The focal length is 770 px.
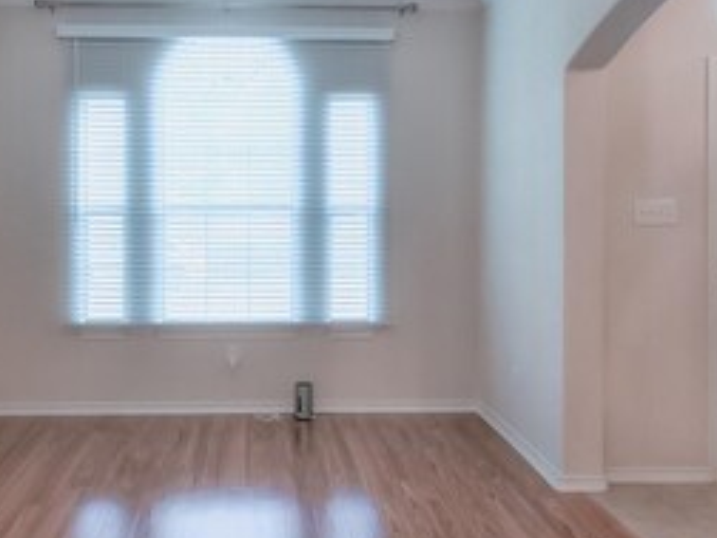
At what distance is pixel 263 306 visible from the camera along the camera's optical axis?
16.4 feet

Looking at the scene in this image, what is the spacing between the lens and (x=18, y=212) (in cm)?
477

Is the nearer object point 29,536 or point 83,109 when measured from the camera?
point 29,536

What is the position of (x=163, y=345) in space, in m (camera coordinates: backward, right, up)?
(-4.95, -1.28, -0.49)

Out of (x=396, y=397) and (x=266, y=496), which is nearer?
(x=266, y=496)

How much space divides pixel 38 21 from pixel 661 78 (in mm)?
3676

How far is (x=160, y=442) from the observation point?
444cm

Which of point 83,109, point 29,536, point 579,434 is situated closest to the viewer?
point 29,536

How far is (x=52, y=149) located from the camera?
187 inches

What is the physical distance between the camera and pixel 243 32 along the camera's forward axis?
4.79m

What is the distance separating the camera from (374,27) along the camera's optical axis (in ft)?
16.1

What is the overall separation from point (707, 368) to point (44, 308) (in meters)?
3.85

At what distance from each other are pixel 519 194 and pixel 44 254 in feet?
9.71

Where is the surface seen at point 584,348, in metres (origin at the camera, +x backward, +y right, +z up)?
(-3.80, 1.06, -0.37)

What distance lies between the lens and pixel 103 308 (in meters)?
4.86

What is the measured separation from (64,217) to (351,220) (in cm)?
185

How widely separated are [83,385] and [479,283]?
8.70 feet

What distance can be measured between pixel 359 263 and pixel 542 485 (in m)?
1.80

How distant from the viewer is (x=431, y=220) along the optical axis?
16.7 feet

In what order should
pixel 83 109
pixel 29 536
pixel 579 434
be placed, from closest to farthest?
1. pixel 29 536
2. pixel 579 434
3. pixel 83 109

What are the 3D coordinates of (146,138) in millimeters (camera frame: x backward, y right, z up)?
(-4782, -1367, 844)

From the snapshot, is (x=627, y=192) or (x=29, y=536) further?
(x=627, y=192)

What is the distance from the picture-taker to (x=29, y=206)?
188 inches
